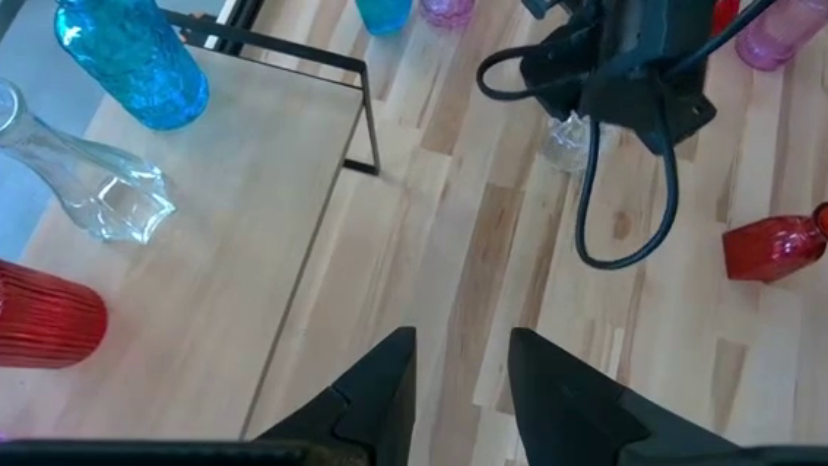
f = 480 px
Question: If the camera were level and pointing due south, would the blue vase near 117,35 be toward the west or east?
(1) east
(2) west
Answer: (1) east

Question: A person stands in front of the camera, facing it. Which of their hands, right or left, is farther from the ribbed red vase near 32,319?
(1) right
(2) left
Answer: (2) left

